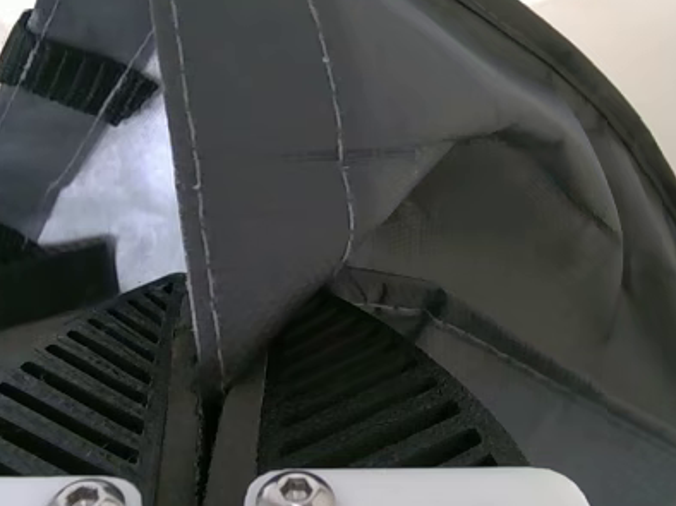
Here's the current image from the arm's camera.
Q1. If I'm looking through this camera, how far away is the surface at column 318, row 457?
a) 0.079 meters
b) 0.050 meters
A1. a

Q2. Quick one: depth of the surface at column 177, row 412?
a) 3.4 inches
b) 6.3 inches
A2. a

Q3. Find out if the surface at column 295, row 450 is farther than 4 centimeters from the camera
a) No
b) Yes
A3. b

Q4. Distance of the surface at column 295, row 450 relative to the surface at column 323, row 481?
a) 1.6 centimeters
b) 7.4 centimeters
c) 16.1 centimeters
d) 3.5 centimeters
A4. a

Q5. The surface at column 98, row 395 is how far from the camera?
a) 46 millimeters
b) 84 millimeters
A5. b

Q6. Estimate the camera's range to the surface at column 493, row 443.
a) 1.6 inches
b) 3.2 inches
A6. b

